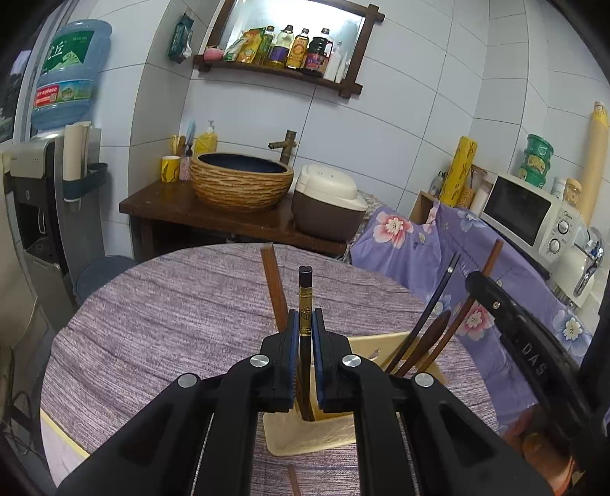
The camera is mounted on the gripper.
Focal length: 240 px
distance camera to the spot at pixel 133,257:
76.0 centimeters.
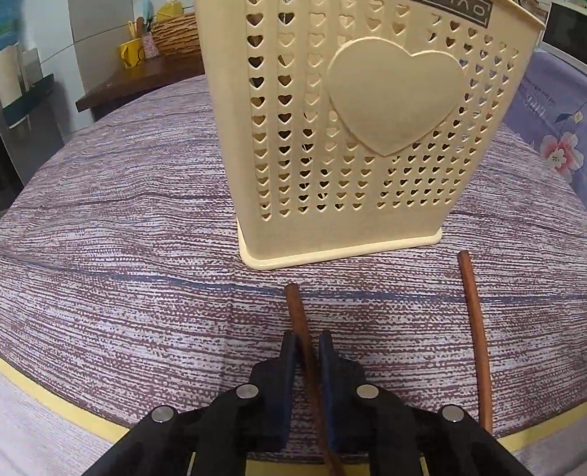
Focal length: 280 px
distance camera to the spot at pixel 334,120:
9.3 centimeters.
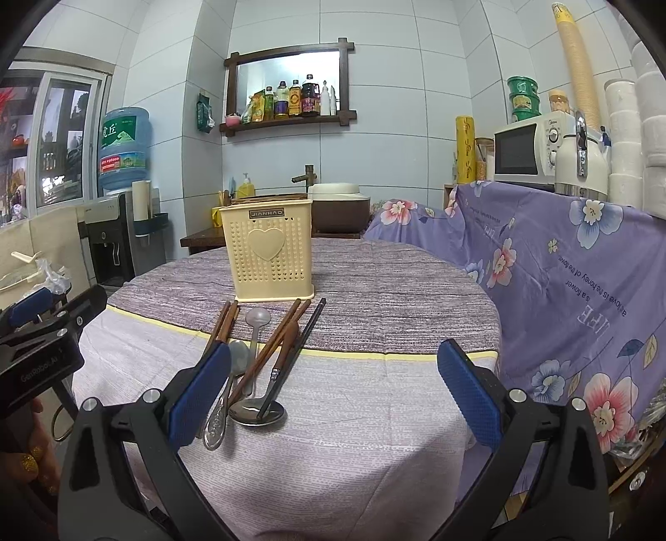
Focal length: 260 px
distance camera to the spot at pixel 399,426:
17.3 centimeters.
